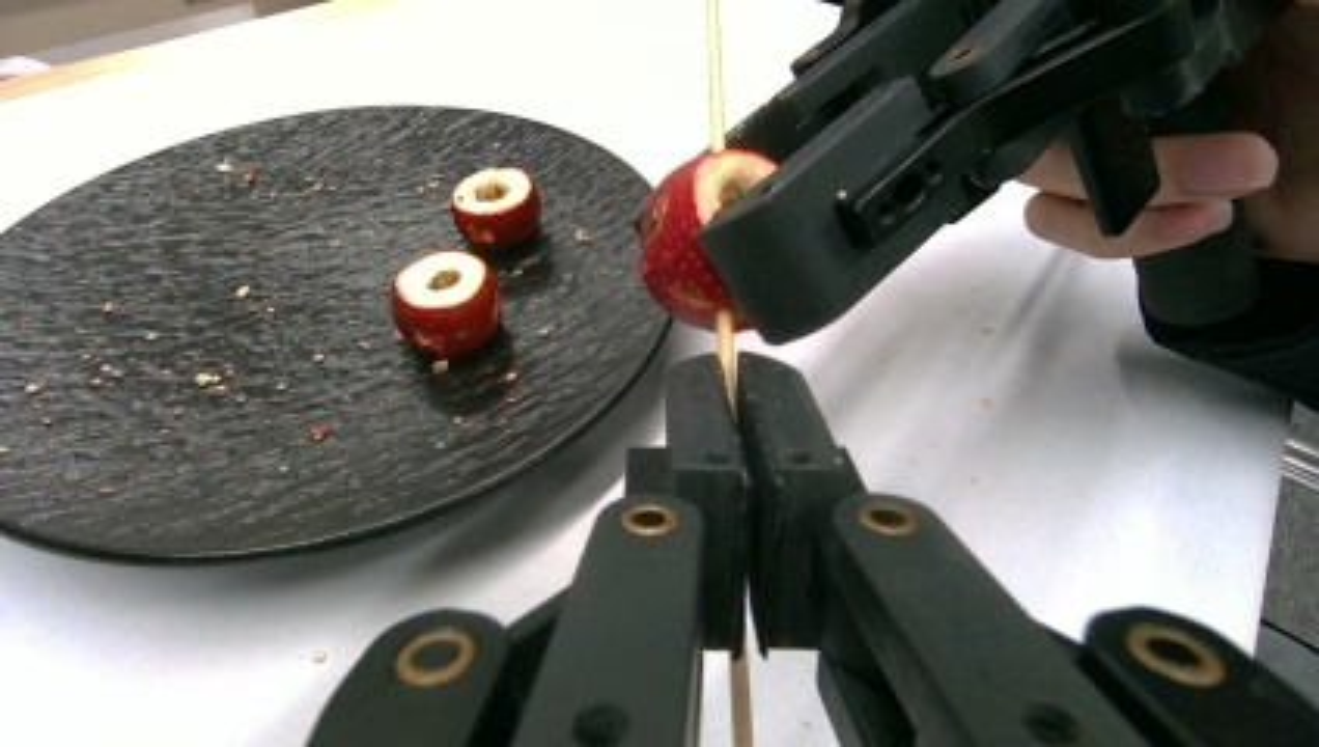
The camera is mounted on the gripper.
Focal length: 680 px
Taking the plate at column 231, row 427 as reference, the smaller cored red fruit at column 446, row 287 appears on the right side in the photo.
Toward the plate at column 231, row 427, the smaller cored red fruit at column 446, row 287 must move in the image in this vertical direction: down.
